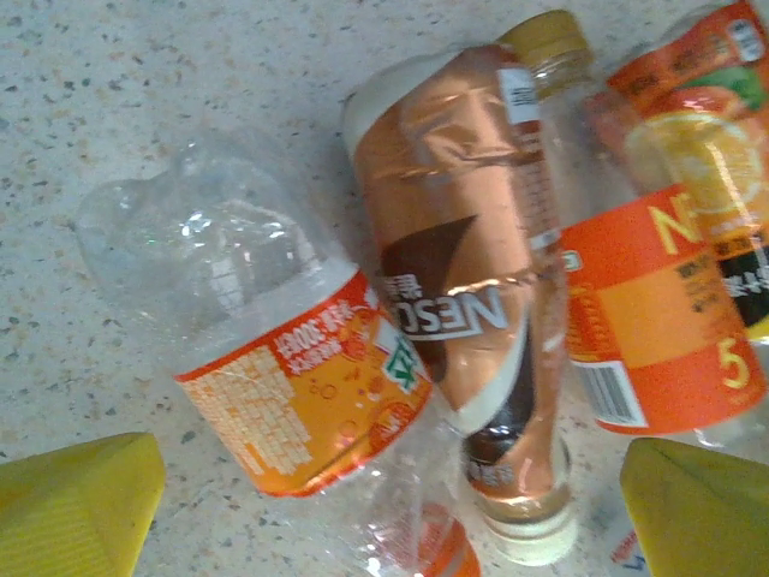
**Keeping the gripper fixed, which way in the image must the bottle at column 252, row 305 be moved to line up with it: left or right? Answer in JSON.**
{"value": "right"}

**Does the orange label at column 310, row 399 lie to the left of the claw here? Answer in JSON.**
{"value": true}

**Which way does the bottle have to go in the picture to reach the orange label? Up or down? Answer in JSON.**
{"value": "down"}

